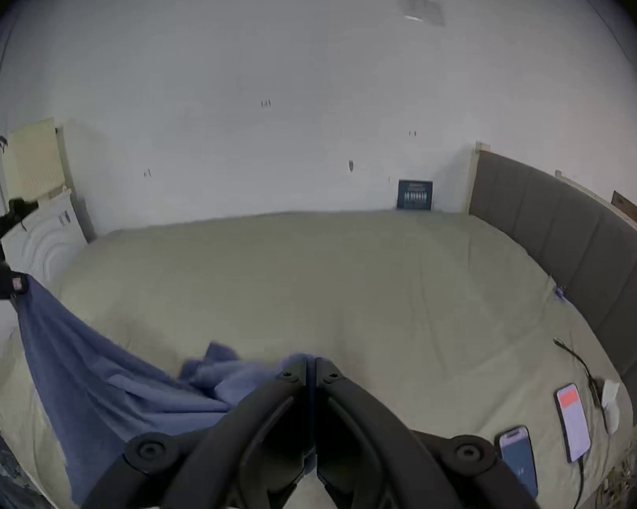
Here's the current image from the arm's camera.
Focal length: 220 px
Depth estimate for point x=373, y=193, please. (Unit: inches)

38.1in

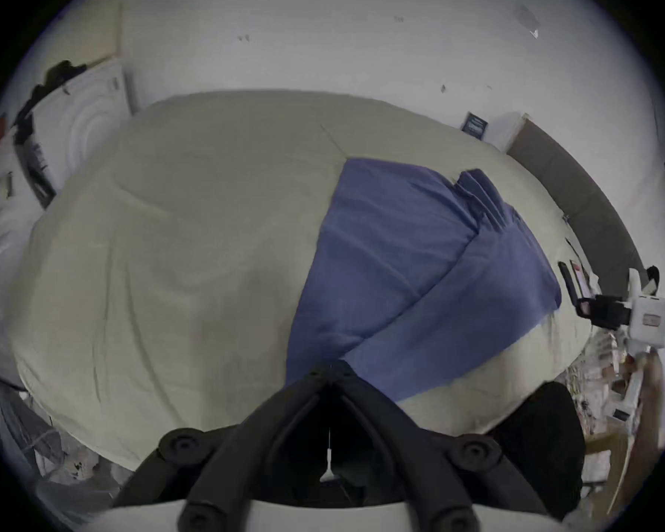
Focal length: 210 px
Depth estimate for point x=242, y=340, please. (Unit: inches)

6.5in

